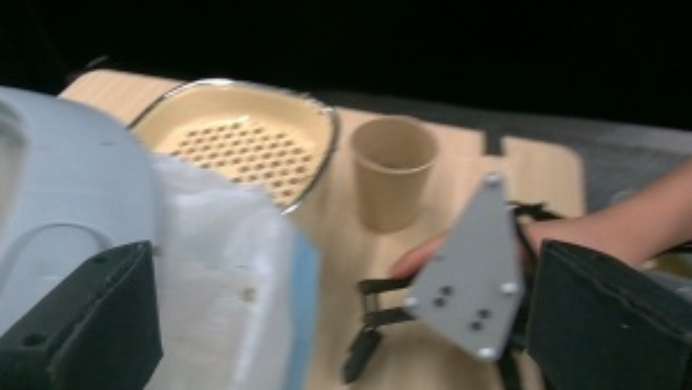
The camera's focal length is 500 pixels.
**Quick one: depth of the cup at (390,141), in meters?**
around 0.44 meters

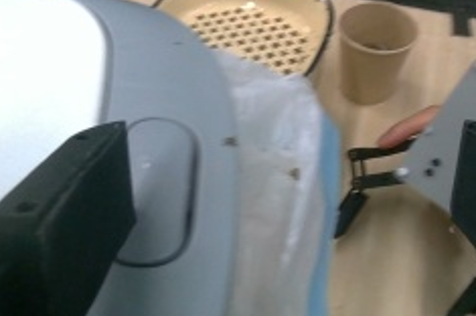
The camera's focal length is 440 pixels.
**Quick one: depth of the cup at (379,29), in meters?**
around 0.44 meters

